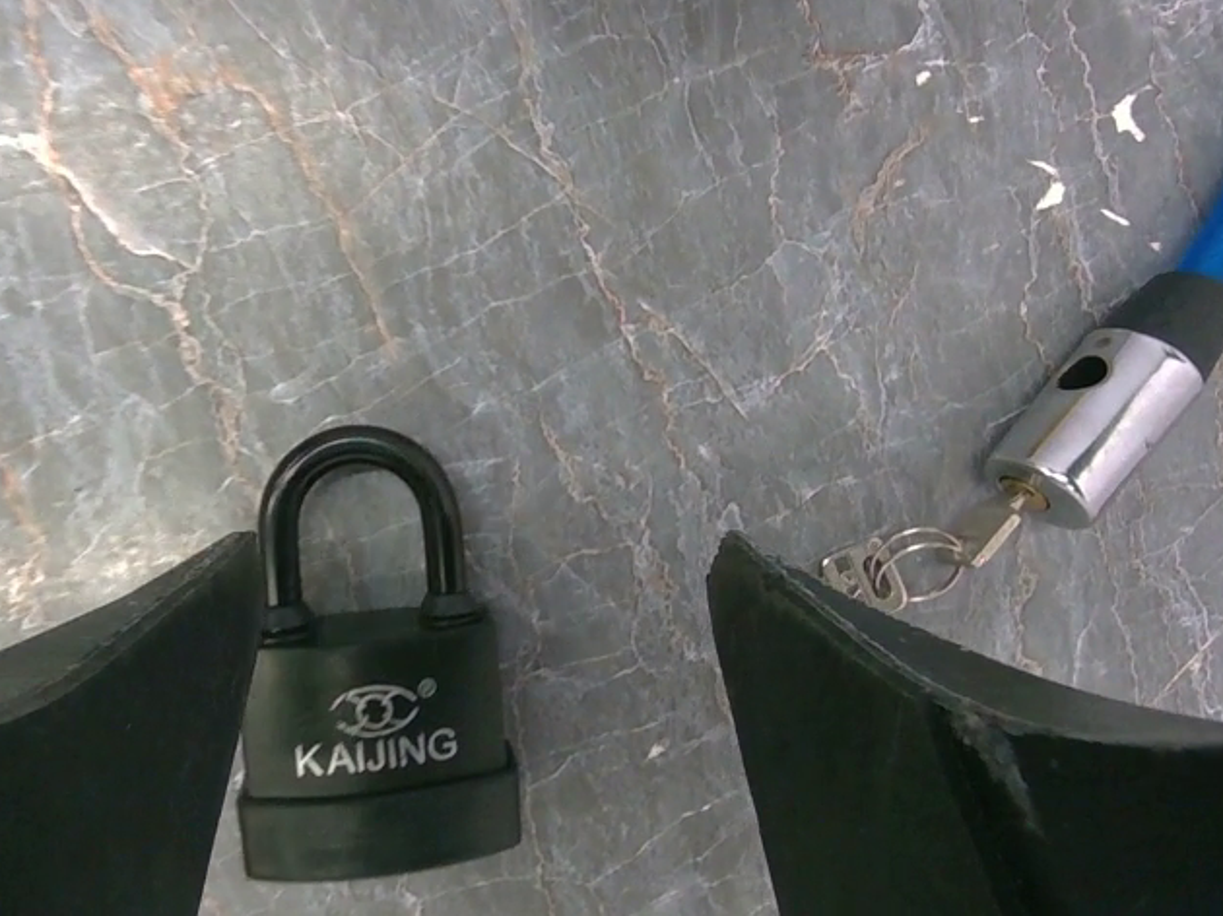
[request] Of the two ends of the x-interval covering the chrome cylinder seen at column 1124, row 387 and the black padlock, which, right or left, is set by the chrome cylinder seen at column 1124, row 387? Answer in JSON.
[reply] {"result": "right"}
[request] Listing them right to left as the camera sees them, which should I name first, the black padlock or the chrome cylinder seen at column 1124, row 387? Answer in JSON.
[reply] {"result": "the chrome cylinder"}
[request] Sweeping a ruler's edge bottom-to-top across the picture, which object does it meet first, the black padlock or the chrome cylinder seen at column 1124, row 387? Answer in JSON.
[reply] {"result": "the black padlock"}
